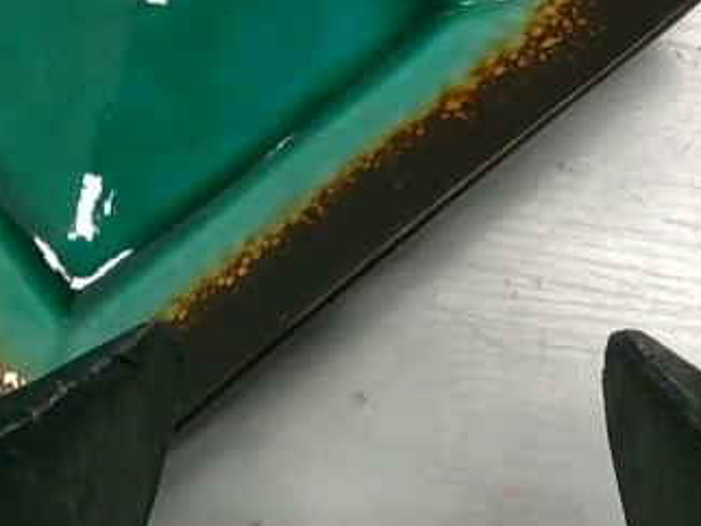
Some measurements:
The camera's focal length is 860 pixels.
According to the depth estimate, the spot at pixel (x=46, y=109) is 22 cm from the camera.
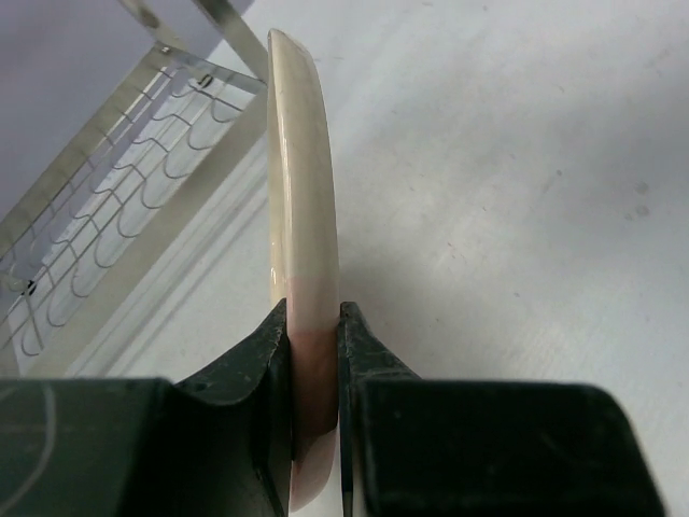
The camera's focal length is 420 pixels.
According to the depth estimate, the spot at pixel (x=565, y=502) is 3 cm from the camera.
